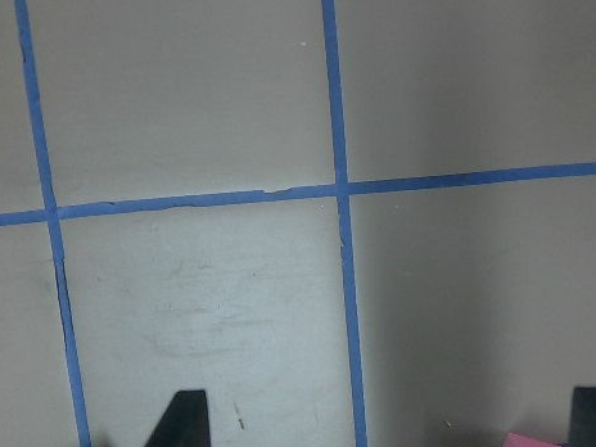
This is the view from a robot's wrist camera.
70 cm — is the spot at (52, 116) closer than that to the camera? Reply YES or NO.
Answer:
YES
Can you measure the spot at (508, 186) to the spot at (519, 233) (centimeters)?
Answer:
3.9
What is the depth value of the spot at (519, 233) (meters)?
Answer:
0.470
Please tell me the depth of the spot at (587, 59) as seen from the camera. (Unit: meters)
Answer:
0.451
